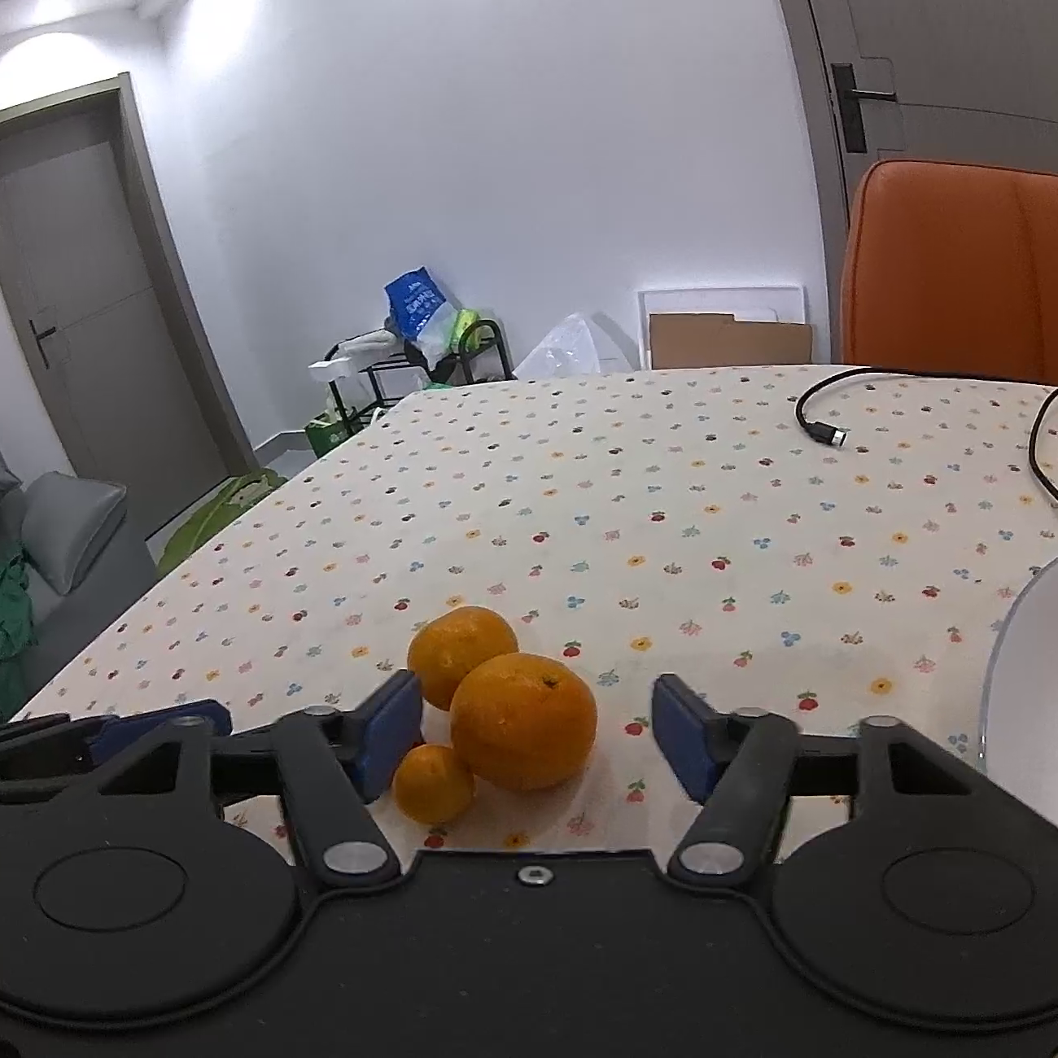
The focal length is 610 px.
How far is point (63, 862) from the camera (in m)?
0.043
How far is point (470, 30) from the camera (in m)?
1.303
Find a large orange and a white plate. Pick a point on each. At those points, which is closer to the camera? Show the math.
Large orange: pixel (524, 714), depth ≈ 16.0 cm
White plate: pixel (1039, 699), depth ≈ 12.2 cm
Comparison: 12.2 < 16.0
Answer: white plate
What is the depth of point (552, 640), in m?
0.233
